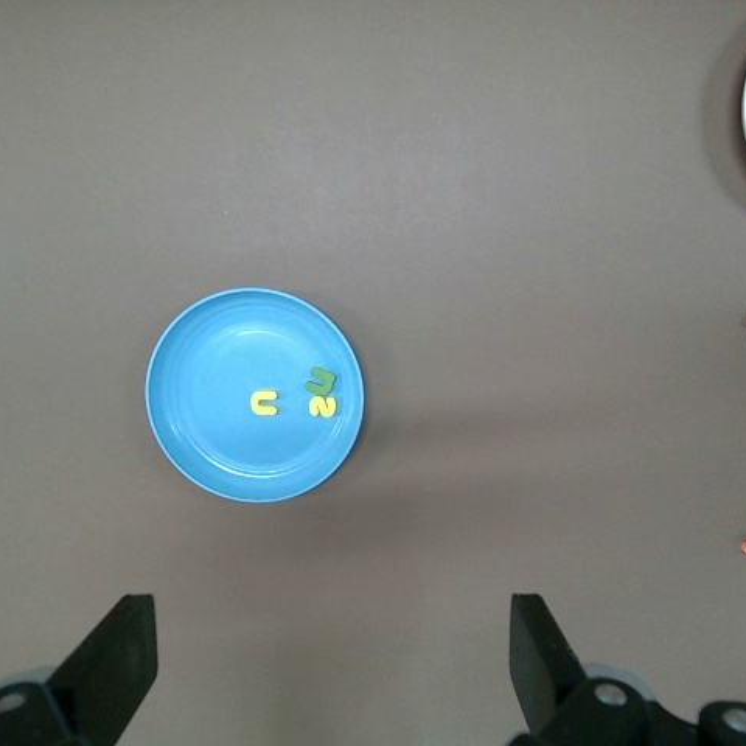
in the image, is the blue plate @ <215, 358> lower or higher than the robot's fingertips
higher
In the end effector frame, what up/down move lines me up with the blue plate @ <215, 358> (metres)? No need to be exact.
up by 0.05
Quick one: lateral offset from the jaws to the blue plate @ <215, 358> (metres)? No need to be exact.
left by 0.14
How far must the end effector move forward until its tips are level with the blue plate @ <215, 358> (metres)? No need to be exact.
0.40
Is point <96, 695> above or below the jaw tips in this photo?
below
